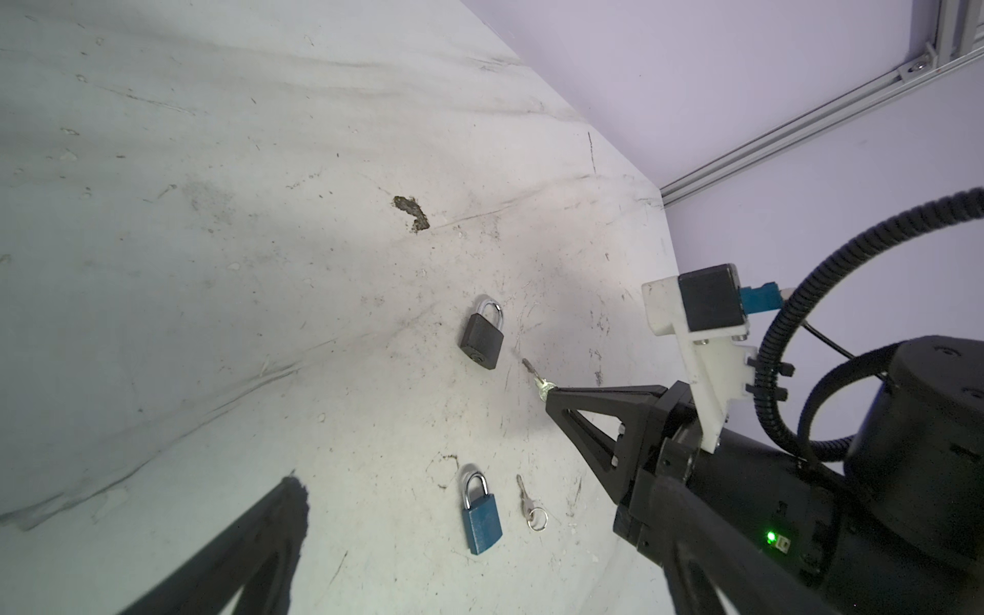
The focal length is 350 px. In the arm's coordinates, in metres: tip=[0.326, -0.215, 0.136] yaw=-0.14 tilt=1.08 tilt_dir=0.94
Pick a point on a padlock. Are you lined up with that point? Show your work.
Padlock: pixel (479, 513)
Going straight down, the gripper lands at: (322, 490)
Gap right in the picture ≈ 0.097 m
Gap up in the picture ≈ -0.015 m
Picture right, in the arm's axes = (cos(yaw), sin(yaw)) = (cos(-0.14), sin(-0.14)) = (0.990, -0.140)
Picture up, in the arm's axes = (-sin(yaw), cos(yaw)) = (0.140, 0.990)
Move = gap right × picture right + gap up × picture up = 0.097 × (0.990, -0.140) + (-0.015) × (0.140, 0.990) = (0.094, -0.028) m
Goal = tip + move = (0.326, -0.215) + (0.094, -0.028) = (0.420, -0.243) m
Distance to move = √(0.094² + (-0.028)²) = 0.098 m
Lined up (within 0.02 m)? 0.098 ≥ 0.02, so no
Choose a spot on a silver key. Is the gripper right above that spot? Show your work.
Silver key: pixel (534, 513)
Going straight down, the gripper lands at: (322, 490)
Gap right in the picture ≈ 0.159 m
Gap up in the picture ≈ -0.020 m
Picture right, in the arm's axes = (cos(yaw), sin(yaw)) = (cos(-0.14), sin(-0.14)) = (0.990, -0.140)
Picture up, in the arm's axes = (-sin(yaw), cos(yaw)) = (0.140, 0.990)
Move = gap right × picture right + gap up × picture up = 0.159 × (0.990, -0.140) + (-0.020) × (0.140, 0.990) = (0.155, -0.042) m
Goal = tip + move = (0.326, -0.215) + (0.155, -0.042) = (0.481, -0.257) m
Distance to move = √(0.155² + (-0.042)²) = 0.161 m
Lined up (within 0.02 m)? 0.161 ≥ 0.02, so no
